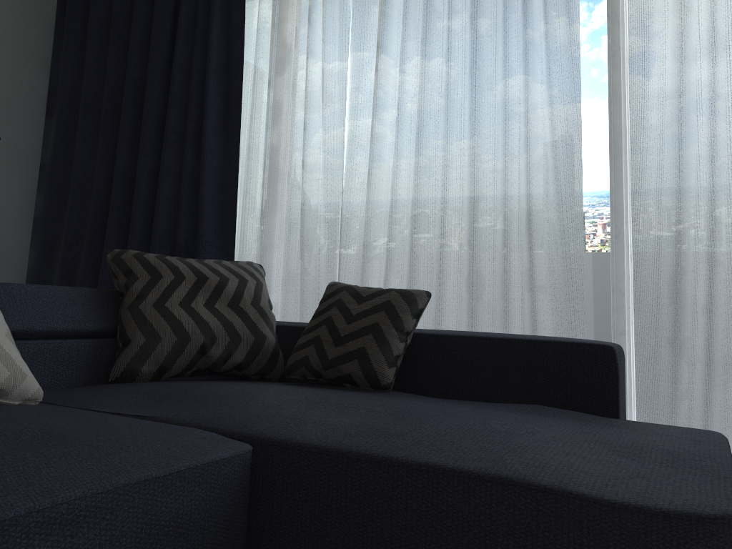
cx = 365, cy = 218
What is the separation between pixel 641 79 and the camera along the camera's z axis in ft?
7.96

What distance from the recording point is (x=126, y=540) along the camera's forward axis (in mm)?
957

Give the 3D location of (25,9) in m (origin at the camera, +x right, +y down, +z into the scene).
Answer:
(-2.15, -1.32, 3.99)

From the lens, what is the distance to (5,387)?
142cm

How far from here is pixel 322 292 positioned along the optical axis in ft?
9.97

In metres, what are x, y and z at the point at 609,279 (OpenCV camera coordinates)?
(0.98, 0.24, 2.53)

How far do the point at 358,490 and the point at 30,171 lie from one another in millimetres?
3599

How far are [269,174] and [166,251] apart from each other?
29.3 inches

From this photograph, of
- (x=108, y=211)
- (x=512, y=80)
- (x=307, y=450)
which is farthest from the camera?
(x=108, y=211)

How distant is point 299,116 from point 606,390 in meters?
2.05

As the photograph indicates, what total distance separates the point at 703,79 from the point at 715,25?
199 mm

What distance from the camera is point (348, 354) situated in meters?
1.95

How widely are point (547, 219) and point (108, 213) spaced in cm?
254

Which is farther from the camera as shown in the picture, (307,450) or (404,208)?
(404,208)

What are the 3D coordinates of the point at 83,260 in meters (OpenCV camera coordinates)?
(-1.64, 0.25, 3.68)

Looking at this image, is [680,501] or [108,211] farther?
[108,211]

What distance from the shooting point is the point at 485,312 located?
264 cm

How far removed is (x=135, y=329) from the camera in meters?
1.98

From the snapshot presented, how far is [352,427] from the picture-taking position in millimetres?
1330

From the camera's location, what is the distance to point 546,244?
2579 millimetres

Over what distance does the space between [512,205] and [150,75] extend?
223 centimetres

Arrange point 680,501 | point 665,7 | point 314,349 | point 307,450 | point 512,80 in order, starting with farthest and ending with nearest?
point 512,80 → point 665,7 → point 314,349 → point 307,450 → point 680,501
